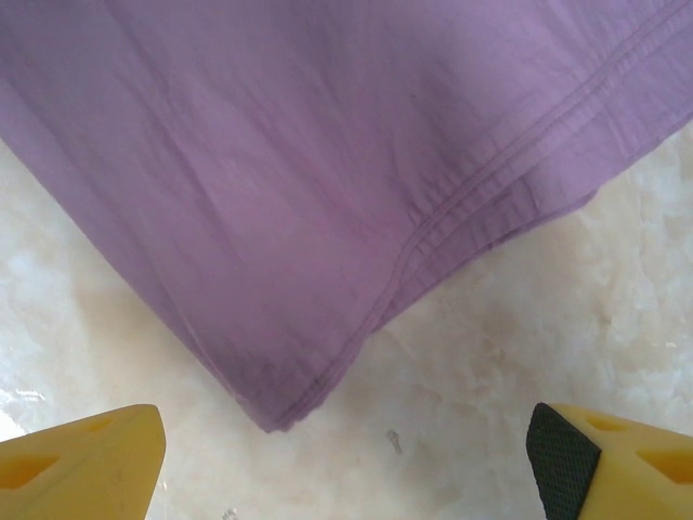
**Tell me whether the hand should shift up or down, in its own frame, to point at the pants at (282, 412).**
down

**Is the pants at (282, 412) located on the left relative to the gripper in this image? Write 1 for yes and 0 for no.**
1

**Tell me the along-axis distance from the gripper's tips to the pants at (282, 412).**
64 millimeters

